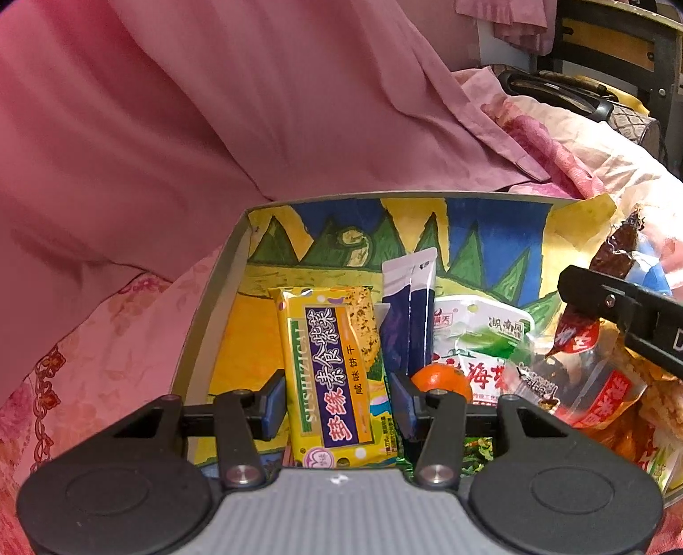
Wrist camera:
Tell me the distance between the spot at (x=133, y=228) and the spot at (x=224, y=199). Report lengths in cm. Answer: 12.3 centimeters
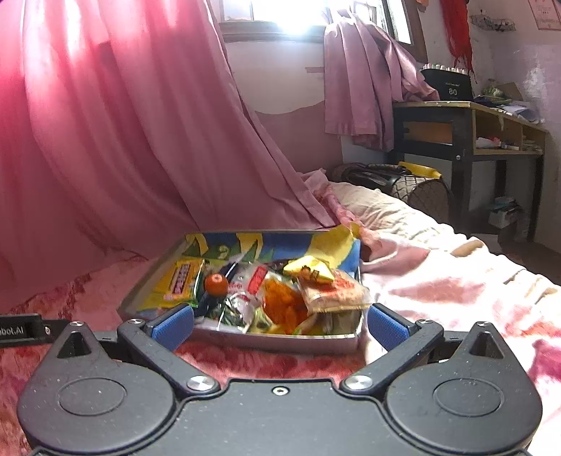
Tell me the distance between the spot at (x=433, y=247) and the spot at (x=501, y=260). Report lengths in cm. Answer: 12.0 centimeters
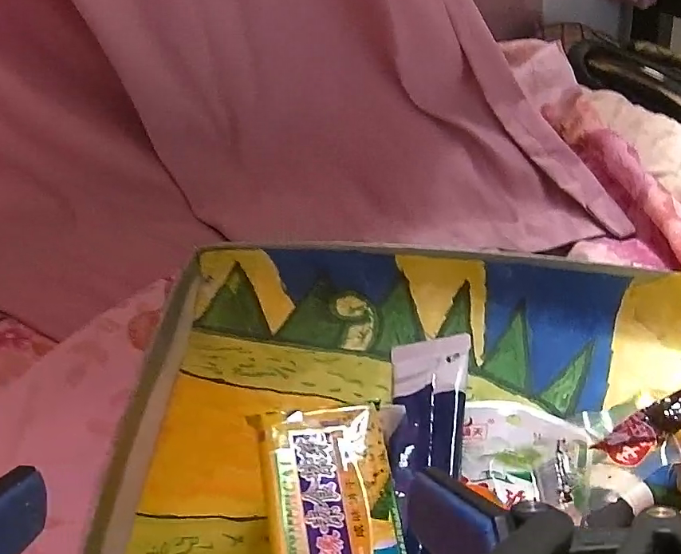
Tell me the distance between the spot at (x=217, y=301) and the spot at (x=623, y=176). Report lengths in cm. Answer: 32.3 centimeters
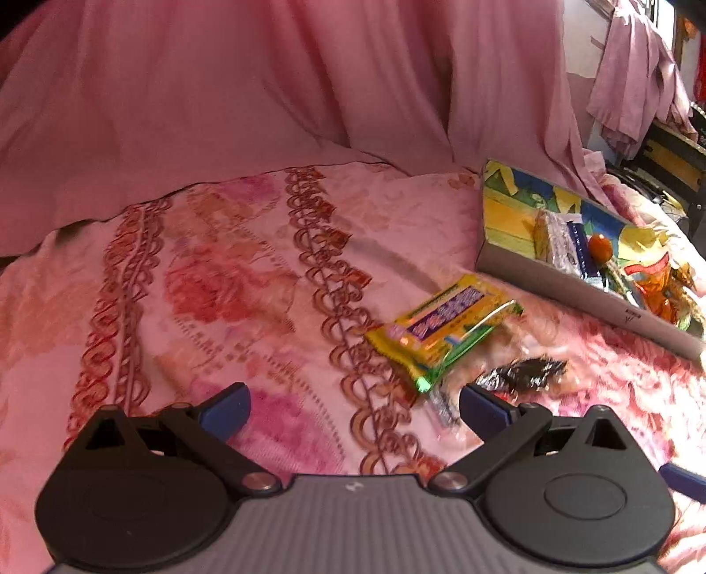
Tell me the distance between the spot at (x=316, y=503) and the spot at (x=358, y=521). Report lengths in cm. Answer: 0.9 centimeters
